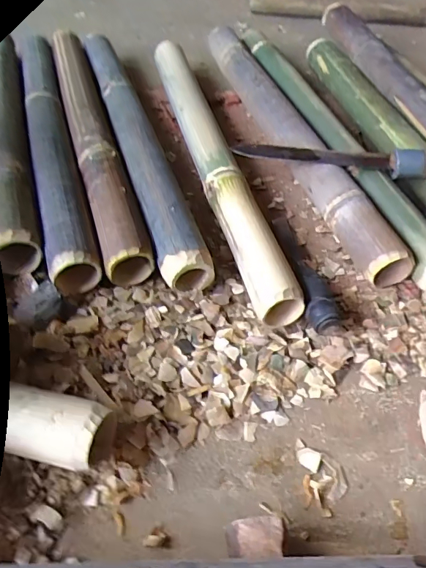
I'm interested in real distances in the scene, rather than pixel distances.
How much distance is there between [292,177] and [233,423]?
0.386m

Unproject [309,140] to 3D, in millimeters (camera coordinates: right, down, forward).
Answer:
(136, -203, 637)

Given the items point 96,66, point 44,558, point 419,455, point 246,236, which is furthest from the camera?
point 96,66

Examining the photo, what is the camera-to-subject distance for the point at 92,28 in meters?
1.133

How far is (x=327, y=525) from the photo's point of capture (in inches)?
15.39

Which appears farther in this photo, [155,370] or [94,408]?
[155,370]

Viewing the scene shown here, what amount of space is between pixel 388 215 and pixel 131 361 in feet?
1.180

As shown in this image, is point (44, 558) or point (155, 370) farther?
point (155, 370)

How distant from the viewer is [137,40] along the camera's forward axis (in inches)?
42.01

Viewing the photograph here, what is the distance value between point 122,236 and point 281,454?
0.938ft

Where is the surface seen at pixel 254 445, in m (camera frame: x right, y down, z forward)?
(0.040, 0.154, 0.433)

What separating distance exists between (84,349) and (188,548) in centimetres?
21.8

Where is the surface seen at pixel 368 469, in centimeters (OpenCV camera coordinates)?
(14.5, 17.3, 42.2)

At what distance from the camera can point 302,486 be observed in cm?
41.0

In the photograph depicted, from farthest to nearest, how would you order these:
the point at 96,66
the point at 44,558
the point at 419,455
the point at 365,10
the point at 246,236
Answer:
the point at 365,10, the point at 96,66, the point at 246,236, the point at 419,455, the point at 44,558

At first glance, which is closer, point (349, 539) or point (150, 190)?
point (349, 539)

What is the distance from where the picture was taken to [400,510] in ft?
1.312

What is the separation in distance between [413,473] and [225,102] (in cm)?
66.6

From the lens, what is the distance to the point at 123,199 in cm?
55.3

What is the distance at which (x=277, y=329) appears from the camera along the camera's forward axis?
51.0 centimetres

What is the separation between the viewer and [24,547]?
0.366 metres

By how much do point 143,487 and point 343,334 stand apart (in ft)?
0.852

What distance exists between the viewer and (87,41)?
92.7 cm
